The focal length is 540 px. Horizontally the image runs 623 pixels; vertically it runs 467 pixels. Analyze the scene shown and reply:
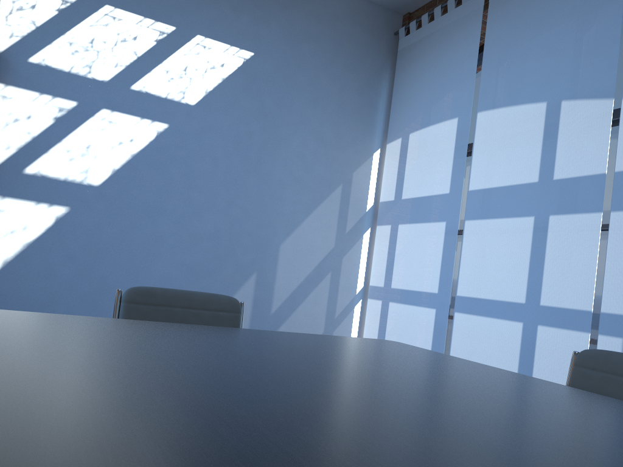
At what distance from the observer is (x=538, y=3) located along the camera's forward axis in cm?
406

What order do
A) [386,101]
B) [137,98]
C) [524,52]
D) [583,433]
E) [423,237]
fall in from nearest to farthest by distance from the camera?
[583,433], [524,52], [137,98], [423,237], [386,101]

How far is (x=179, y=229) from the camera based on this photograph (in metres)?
4.74

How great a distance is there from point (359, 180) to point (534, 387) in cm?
421

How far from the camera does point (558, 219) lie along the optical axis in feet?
11.9

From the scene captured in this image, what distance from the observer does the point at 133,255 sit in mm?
4567

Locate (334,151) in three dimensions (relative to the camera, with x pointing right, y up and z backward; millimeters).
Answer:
(237, 1051, -5450)

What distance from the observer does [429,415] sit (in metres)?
1.00

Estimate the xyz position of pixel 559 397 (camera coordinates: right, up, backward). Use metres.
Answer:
(0.65, -0.37, -1.41)

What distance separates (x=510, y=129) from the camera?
4.14 meters

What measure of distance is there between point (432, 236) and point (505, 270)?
0.90 meters

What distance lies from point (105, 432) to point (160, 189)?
421cm

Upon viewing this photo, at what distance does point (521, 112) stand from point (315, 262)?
91.7 inches

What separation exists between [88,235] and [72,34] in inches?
63.7

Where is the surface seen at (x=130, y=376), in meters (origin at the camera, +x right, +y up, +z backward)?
(-0.34, -0.23, -1.00)

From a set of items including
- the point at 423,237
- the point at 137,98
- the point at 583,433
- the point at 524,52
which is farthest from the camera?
the point at 423,237

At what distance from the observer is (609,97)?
343cm

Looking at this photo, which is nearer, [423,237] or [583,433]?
[583,433]

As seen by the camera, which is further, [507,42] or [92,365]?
[507,42]

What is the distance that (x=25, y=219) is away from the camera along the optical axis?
4.19m

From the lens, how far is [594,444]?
0.93m

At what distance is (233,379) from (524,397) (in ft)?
2.40

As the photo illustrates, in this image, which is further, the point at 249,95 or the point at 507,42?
the point at 249,95
